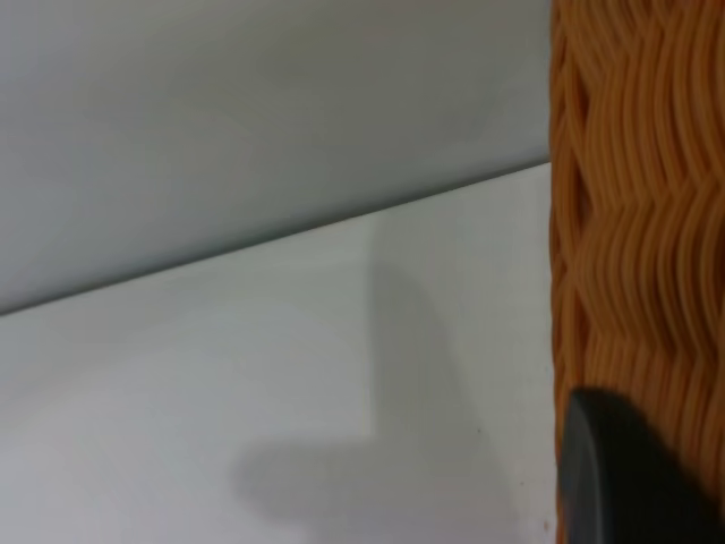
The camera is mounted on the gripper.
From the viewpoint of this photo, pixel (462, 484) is 34.2 cm away.
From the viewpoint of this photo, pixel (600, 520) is 8.7 cm away.
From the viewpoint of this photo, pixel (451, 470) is 34.4 cm away.
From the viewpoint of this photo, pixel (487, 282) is 38.2 cm away.
